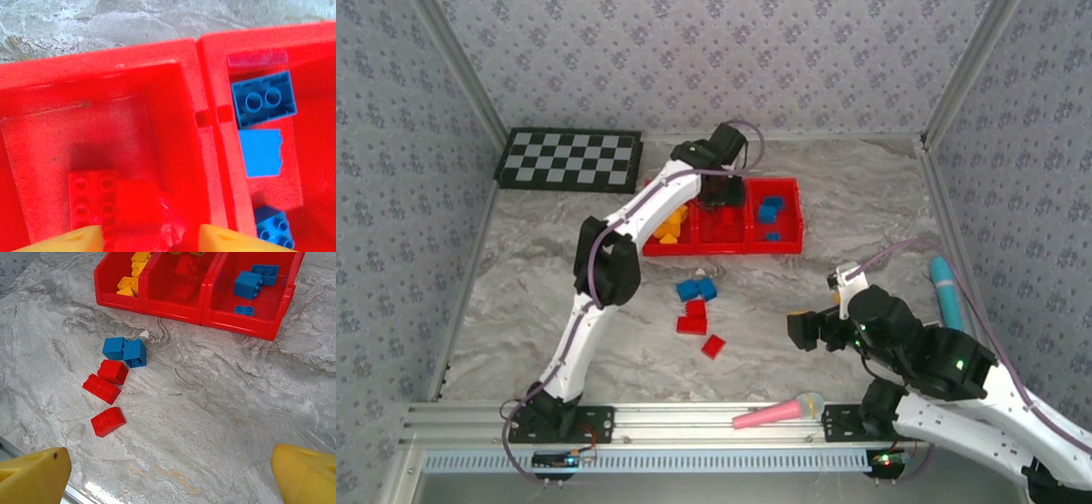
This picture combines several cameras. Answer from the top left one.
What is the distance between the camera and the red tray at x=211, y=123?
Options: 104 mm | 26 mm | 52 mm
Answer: 104 mm
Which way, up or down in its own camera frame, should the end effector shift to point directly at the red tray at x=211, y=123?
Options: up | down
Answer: up
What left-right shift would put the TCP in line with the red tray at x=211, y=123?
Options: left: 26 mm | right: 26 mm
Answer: right: 26 mm
